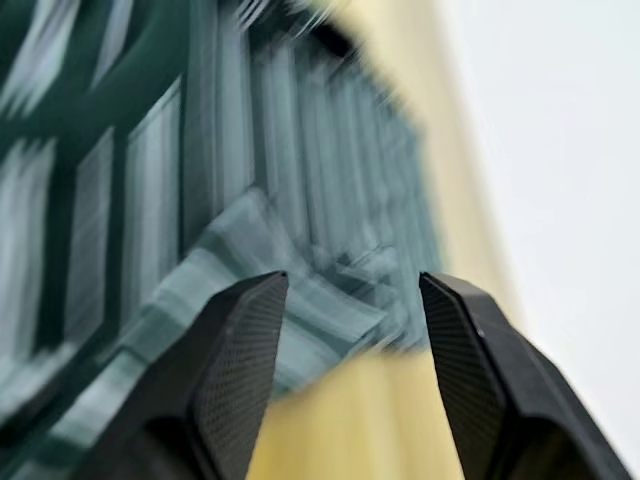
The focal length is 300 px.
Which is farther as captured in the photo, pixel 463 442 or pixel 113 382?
pixel 113 382

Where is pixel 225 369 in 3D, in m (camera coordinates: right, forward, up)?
(-0.019, 0.060, -0.022)

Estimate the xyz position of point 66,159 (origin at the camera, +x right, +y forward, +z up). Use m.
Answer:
(-0.123, 0.145, 0.047)

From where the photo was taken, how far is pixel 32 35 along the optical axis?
14.6cm

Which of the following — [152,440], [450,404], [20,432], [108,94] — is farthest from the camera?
[108,94]

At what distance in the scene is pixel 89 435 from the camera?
120 millimetres

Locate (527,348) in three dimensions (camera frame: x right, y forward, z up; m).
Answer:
(0.041, 0.061, -0.018)

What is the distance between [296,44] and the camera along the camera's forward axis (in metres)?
0.276

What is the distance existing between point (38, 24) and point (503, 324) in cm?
24.0

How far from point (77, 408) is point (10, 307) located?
1.92 inches

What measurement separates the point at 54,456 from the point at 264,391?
0.100 metres

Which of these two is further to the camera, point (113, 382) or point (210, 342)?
point (113, 382)

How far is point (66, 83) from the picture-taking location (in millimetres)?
153

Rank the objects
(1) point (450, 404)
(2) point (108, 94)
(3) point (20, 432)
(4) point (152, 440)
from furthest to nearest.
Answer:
(2) point (108, 94) > (3) point (20, 432) > (1) point (450, 404) > (4) point (152, 440)

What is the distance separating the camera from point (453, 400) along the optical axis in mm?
72

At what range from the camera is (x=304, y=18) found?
28.2cm

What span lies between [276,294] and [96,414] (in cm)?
10.0

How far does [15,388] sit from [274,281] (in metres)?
0.118

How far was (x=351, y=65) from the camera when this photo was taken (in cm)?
34.0

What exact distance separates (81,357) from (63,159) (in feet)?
0.305

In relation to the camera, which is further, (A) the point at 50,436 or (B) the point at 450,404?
(A) the point at 50,436

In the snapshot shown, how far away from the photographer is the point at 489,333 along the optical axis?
0.204 feet

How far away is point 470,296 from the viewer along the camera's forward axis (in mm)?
72
